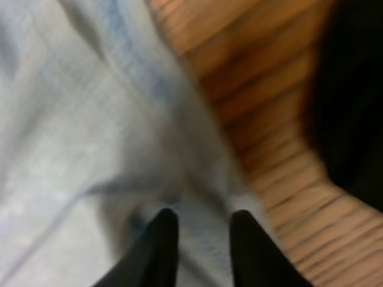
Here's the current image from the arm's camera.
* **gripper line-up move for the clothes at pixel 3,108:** left: 68mm; up: 25mm
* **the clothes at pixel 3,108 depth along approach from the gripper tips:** 28mm
